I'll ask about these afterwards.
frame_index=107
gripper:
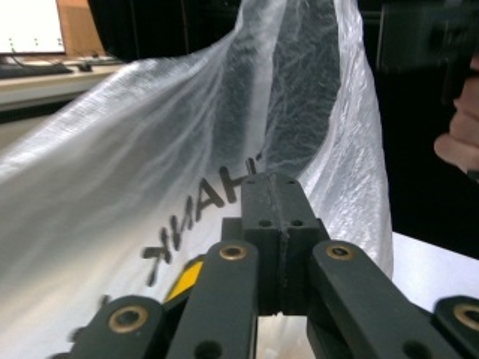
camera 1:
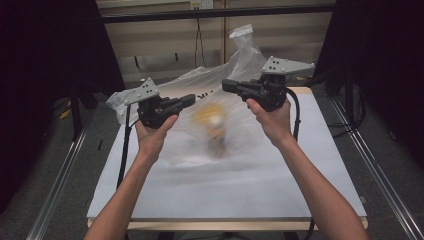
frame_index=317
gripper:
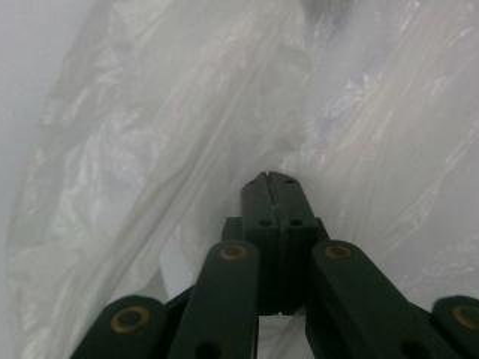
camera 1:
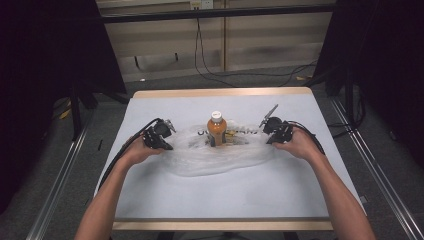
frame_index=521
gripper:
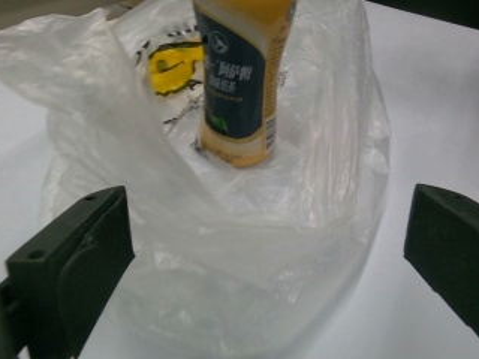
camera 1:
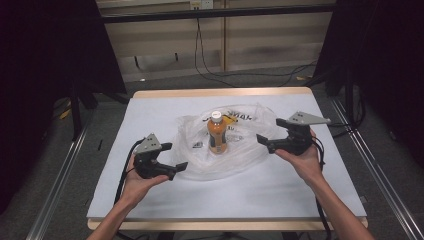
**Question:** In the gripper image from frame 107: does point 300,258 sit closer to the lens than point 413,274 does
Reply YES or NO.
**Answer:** YES

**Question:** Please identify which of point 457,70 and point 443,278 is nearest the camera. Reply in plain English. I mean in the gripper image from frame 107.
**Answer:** point 457,70

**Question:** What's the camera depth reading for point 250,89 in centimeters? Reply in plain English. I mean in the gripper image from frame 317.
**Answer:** 10.7cm from the camera.

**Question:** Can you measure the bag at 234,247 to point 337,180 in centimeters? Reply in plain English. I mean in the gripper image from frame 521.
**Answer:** Around 9.8cm.

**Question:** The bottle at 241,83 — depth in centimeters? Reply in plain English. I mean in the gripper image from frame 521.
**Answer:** Looks like 19.9cm.

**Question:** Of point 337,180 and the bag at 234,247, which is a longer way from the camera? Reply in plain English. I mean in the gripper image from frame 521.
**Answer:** Probably point 337,180.

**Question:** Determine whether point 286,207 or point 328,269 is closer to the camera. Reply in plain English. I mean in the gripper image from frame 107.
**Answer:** Point 328,269 is nearer the lens.

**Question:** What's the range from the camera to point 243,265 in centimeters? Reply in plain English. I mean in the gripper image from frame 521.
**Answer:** Roughly 19.5cm from the viewpoint.

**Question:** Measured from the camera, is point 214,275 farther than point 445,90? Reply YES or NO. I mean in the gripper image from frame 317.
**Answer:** NO

